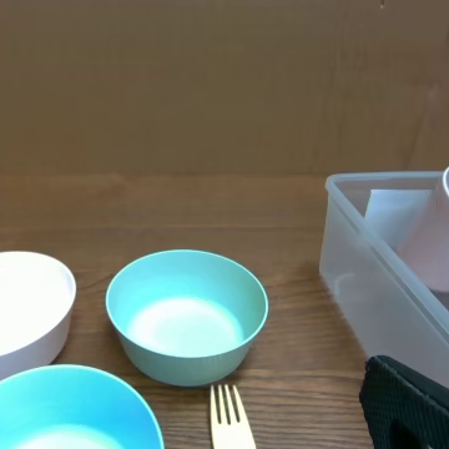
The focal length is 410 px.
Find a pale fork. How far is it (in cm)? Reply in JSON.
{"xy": [231, 430], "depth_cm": 25.5}
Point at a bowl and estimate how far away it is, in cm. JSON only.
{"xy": [186, 303], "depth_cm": 35.3}
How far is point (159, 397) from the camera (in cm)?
28.1
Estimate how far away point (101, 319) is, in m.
0.347
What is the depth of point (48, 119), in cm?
56.8
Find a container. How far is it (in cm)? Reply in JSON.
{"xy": [447, 324], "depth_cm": 21.2}
